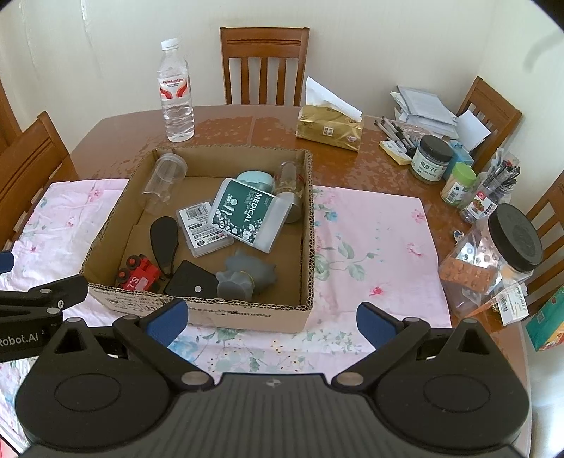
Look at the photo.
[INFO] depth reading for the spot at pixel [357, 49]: 940 millimetres
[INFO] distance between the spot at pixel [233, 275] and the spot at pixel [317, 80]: 1213 millimetres
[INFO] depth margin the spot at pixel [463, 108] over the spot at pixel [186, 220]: 625 millimetres
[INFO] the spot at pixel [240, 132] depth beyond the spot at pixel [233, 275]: 282 millimetres
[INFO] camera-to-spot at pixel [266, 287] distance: 284 millimetres
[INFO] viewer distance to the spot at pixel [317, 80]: 1101 millimetres
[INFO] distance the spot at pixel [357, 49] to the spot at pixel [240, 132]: 909 millimetres
